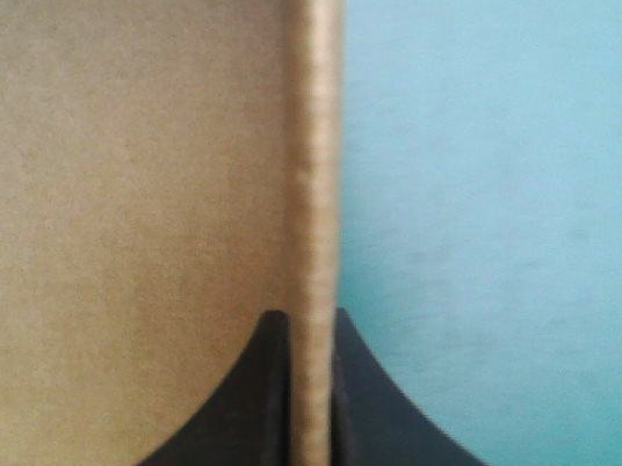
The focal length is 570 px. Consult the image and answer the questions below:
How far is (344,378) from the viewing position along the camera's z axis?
3.60 inches

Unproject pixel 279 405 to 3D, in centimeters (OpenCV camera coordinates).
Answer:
(-0.5, 2.5, 8.5)

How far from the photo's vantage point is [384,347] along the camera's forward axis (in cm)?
19.0

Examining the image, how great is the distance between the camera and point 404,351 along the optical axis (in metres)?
0.189

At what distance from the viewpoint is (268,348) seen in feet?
0.331

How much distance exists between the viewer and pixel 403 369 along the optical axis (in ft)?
0.627

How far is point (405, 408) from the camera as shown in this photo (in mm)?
84

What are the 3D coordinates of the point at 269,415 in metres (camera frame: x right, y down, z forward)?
(-0.006, 0.025, 0.081)

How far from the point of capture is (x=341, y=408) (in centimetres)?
8.3

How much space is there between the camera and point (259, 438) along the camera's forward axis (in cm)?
7.5

